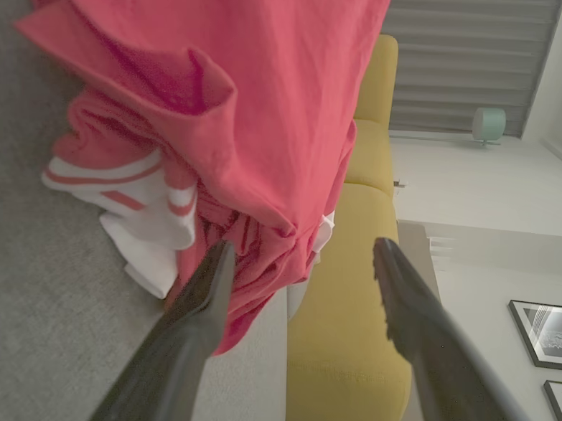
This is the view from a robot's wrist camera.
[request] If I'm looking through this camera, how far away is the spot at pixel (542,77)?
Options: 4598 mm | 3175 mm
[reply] 3175 mm
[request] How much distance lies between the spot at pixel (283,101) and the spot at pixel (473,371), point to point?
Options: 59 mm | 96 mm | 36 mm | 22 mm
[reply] 96 mm
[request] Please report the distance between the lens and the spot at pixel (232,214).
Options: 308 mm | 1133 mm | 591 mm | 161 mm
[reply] 161 mm
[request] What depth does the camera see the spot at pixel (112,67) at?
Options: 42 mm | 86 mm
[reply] 86 mm
